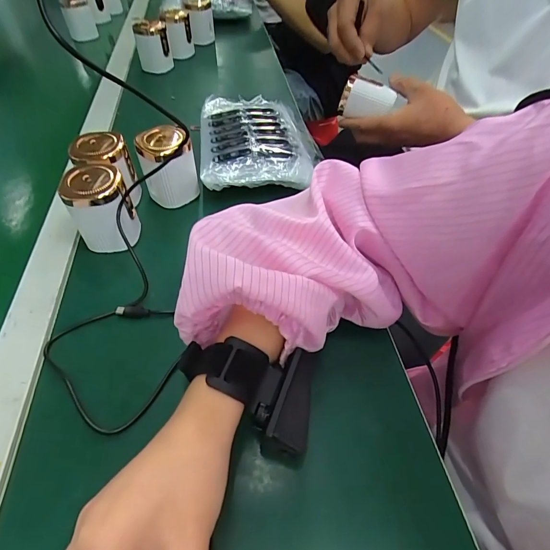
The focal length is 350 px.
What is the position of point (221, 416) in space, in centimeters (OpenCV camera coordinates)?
(-3.2, 8.4, 21.0)

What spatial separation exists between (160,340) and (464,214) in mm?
257

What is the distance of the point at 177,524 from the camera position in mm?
176

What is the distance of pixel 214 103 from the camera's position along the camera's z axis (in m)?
0.51

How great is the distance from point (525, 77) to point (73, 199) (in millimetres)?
631

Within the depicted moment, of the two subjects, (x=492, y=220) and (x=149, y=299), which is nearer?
(x=492, y=220)

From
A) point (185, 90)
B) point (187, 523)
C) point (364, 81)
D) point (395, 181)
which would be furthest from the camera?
point (185, 90)

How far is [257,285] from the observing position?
213 mm

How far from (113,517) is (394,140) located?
1.760ft

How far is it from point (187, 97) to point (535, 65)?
63.5 centimetres

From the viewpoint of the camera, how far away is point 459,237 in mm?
234

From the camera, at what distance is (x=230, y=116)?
481 mm

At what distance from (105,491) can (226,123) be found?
16.68 inches

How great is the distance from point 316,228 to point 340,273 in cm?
4.0

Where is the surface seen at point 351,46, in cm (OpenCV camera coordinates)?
(11.2, -33.8, 51.9)

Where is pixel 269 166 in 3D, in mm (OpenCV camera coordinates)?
(-7, -129, 418)

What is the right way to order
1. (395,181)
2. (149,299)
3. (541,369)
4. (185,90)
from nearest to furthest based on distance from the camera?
1. (541,369)
2. (395,181)
3. (149,299)
4. (185,90)

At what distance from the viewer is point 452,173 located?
0.759 ft

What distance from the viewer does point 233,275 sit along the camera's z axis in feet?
0.70

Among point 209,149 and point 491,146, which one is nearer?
point 491,146

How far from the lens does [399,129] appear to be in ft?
1.66

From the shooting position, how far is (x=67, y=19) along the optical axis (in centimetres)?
73.6

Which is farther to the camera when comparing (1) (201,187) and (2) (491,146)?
(1) (201,187)
